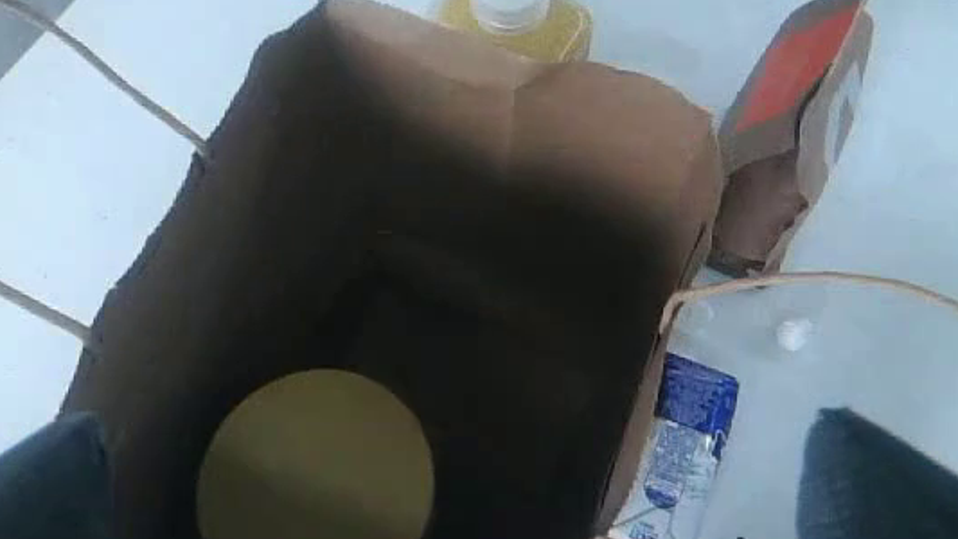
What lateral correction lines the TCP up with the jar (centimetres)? left by 5.2 cm
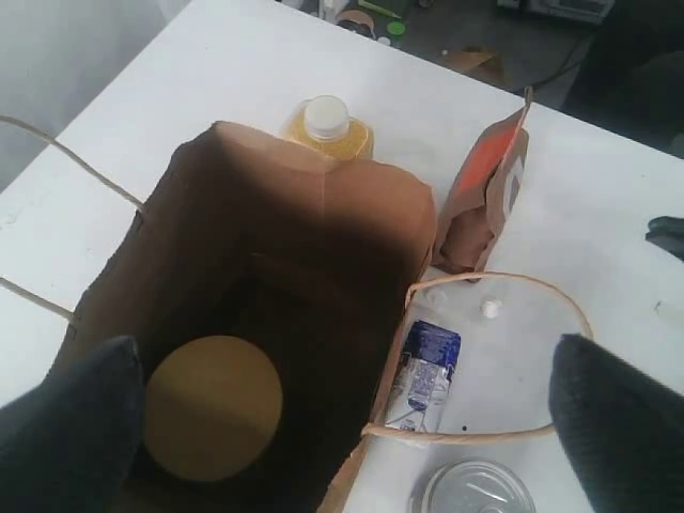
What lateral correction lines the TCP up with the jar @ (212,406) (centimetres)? left by 8.6 cm
